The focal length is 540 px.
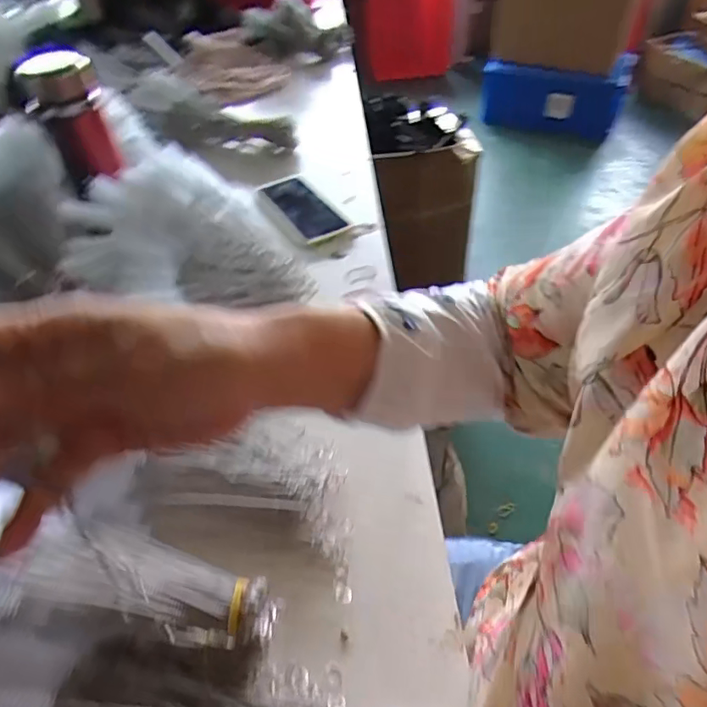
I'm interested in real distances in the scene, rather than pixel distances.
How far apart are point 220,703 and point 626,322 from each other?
0.294 m

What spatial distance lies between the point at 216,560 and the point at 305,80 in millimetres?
970

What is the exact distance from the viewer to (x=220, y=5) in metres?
1.179

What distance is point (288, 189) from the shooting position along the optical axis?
754 millimetres

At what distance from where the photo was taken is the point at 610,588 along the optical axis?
19.0 cm

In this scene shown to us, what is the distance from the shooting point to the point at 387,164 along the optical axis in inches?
52.33

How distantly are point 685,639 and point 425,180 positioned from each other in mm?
1316

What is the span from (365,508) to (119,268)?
0.328 meters

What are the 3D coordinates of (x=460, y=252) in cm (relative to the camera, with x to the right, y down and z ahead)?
(32.9, -31.0, 164.1)

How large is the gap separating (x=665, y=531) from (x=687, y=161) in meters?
0.143

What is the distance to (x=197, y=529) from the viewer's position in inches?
15.82

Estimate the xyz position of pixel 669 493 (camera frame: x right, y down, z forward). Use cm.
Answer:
(10.6, 4.7, 18.0)

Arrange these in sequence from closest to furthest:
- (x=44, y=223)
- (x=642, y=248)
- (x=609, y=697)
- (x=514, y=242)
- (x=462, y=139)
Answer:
(x=609, y=697)
(x=642, y=248)
(x=44, y=223)
(x=462, y=139)
(x=514, y=242)

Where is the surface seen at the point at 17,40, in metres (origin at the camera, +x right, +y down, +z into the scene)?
(-0.588, -0.548, 0.936)

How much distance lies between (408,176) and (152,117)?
0.673 meters

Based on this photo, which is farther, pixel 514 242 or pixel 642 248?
pixel 514 242

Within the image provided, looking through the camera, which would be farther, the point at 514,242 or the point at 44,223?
the point at 514,242

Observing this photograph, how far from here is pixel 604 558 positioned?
0.195 meters

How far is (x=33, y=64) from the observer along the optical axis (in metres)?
0.562

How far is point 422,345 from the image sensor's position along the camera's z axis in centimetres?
29.1

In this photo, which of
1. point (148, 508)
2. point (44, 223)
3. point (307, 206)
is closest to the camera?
point (148, 508)

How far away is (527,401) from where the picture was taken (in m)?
0.333

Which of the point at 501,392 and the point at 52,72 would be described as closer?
the point at 501,392
